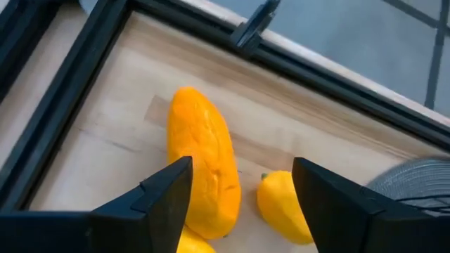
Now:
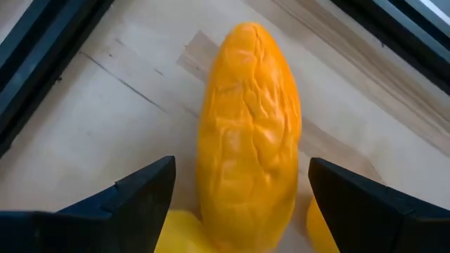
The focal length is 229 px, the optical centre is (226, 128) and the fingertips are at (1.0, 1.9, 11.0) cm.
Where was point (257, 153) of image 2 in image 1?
[205, 163]
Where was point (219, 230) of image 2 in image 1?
[194, 217]
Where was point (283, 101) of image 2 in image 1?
[213, 128]
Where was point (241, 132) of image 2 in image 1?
[193, 153]
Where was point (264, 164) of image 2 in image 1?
[211, 169]
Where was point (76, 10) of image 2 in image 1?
[70, 101]
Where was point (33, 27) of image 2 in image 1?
[42, 118]
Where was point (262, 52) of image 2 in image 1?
[195, 104]
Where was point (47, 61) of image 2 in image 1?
[54, 138]
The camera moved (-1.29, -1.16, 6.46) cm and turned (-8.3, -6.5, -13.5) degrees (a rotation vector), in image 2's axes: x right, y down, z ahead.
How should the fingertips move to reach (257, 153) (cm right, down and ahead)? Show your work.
Same point in image 1: (205, 163)
Lens distortion: small
Without the rotation = (205, 163) rotated by (8.3, 6.5, 13.5) degrees = (227, 127)
Shift in x = 227 - 257 = -30 px
Pixels from centre = 227 - 226 = 1 px
Depth = (focal length * move right - pixels from centre * move ahead) / shift = (229 * (-1.29) - 1 * 6.46) / (-30) = (-295.41 - 6.46) / (-30) = -301.87 / (-30) = 10.1 cm
Right of the camera = (x - centre x) * depth / focal length = (257 - 226) * 10.1 / 229 = 1.4 cm
Down from the camera = (y - centre y) * depth / focal length = (153 - 128) * 10.1 / 229 = 1.1 cm
Offset = (right, down, depth) - fingertips = (1.4, 1.1, 10.1) - (1.0, 1.9, 11.0) = (0.4, -0.8, -0.9) cm
If I closed now, would that point be between the fingertips? maybe
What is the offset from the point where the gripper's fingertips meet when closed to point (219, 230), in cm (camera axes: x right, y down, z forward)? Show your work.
Same point in image 1: (194, 217)
Lens distortion: small
Without the rotation = (194, 217) rotated by (8.3, 6.5, 13.5) degrees = (206, 174)
Shift in y = 174 - 230 = -56 px
Pixels from centre = 174 - 128 = 46 px
Depth = (focal length * move down - pixels from centre * move ahead) / shift = (229 * (-1.16) - 46 * 6.46) / (-56) = (-265.64 - 297.16) / (-56) = -562.8 / (-56) = 10.0 cm
Right of the camera = (x - centre x) * depth / focal length = (219 - 226) * 10.0 / 229 = -0.3 cm
Down from the camera = (y - centre y) * depth / focal length = (230 - 128) * 10.0 / 229 = 4.5 cm
Offset = (right, down, depth) - fingertips = (-0.3, 4.5, 10.0) - (1.0, 1.9, 11.0) = (-1.3, 2.6, -1.0) cm
If I closed now, would that point be between the fingertips? no
